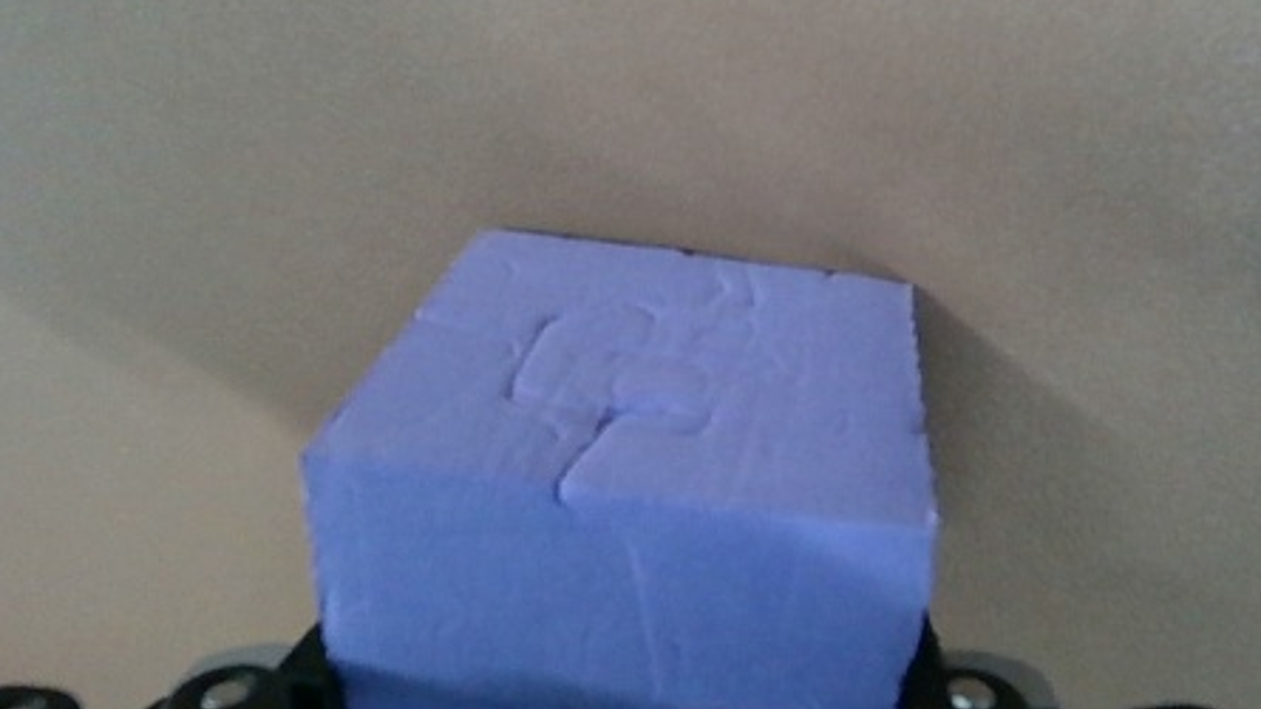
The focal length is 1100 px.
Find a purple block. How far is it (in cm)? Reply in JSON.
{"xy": [624, 506], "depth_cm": 10.3}
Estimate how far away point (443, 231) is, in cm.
16.8
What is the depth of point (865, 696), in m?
0.11
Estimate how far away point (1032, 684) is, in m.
0.12
